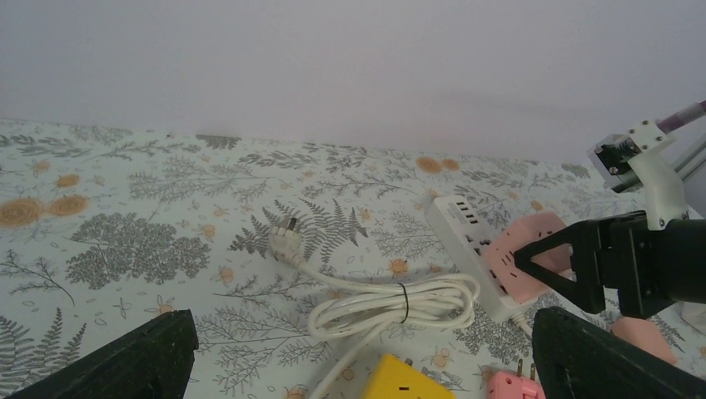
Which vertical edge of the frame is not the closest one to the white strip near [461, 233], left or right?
left
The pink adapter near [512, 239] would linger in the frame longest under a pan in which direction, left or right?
right
